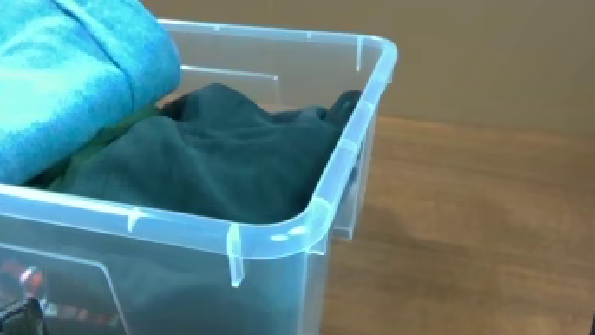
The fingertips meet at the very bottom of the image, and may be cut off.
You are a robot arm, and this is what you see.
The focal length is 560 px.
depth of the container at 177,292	23.9 cm
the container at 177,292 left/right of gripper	left
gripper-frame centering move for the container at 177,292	6.7 cm left and 9.4 cm down
